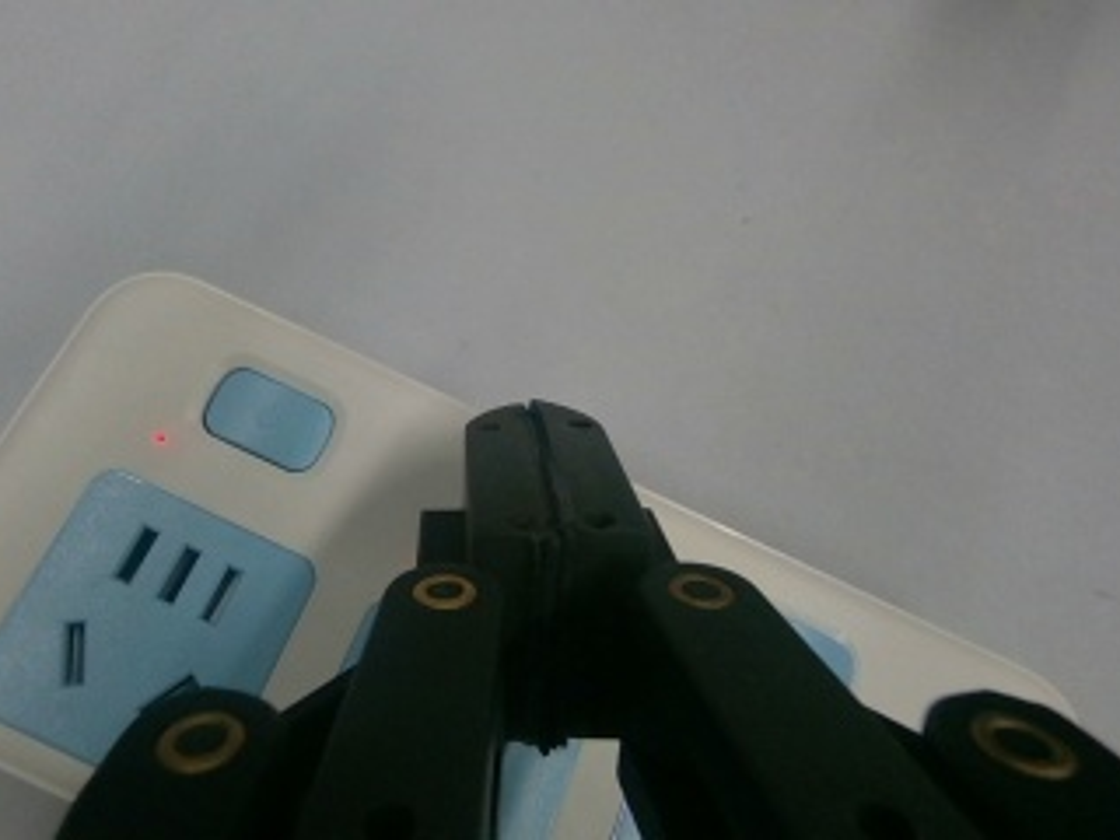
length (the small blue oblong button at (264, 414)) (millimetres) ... 18
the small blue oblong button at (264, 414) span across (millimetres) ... 12
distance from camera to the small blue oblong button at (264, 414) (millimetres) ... 114
